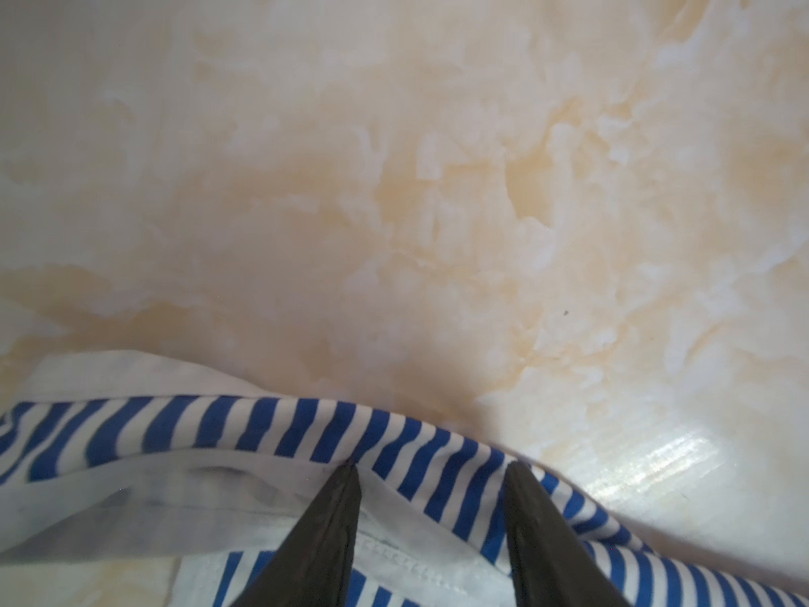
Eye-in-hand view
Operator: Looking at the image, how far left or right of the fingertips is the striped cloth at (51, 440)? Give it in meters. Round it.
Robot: 0.10 metres left
